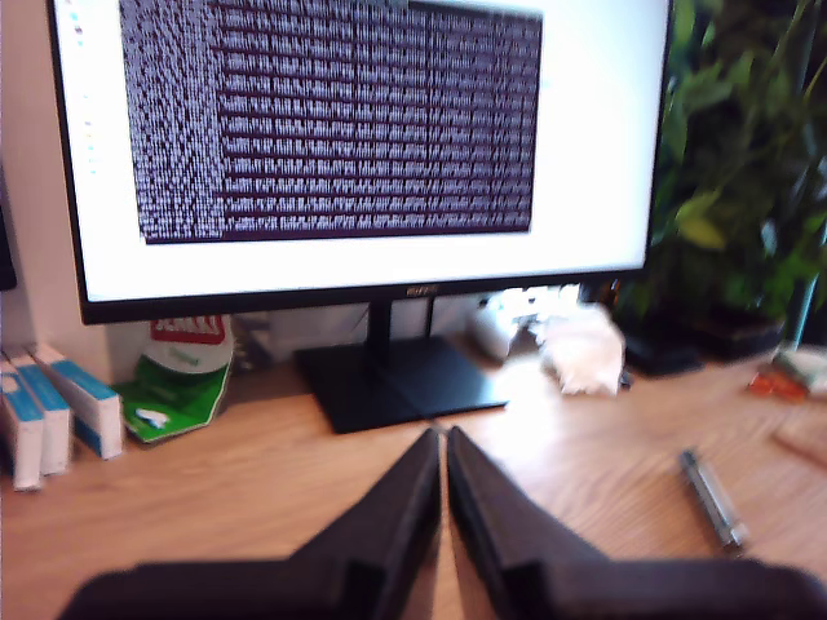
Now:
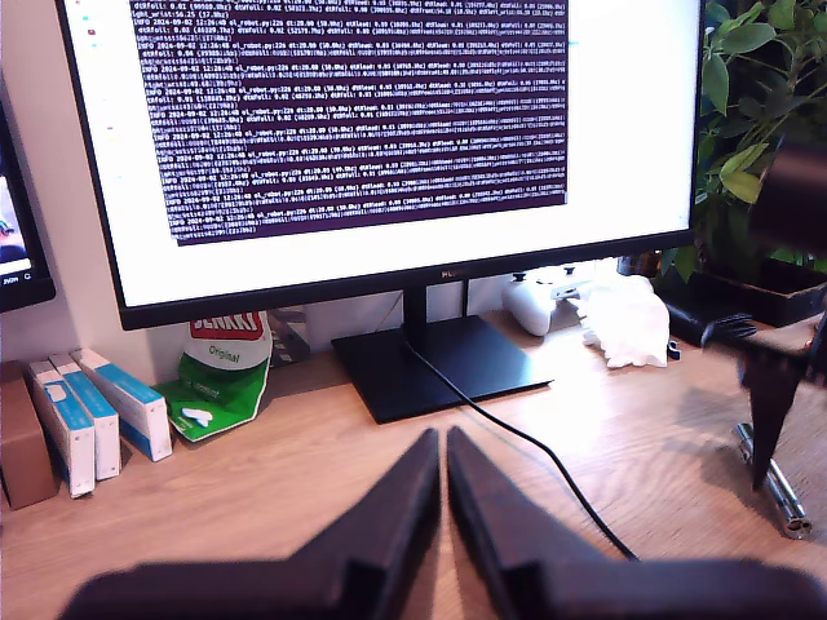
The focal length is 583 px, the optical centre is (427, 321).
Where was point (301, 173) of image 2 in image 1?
[275, 182]
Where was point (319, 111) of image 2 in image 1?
[297, 124]
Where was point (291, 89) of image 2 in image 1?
[271, 101]
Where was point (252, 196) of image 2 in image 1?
[225, 201]
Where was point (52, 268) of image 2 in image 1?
[15, 258]
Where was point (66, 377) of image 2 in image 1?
[19, 370]
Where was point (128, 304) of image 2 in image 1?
[90, 298]
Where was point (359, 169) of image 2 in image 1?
[333, 183]
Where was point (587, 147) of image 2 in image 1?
[553, 183]
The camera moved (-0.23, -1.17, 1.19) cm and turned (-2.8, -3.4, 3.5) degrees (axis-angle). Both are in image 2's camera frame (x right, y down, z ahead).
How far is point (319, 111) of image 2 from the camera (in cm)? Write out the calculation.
Match in image 1: (297, 124)
Lens distortion: small
Corrected for the turn = (297, 124) rotated by (2.8, 3.4, -3.5) degrees = (318, 102)
Shift in y = 102 - 111 = -9 px, too small to triangulate
Depth by eye: about 45.5 cm
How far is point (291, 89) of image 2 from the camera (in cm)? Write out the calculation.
Match in image 1: (271, 101)
Lens distortion: small
Corrected for the turn = (271, 101) rotated by (2.8, 3.4, -3.5) degrees = (291, 80)
Shift in y = 80 - 89 = -9 px, too small to triangulate
Depth by eye: about 44.3 cm
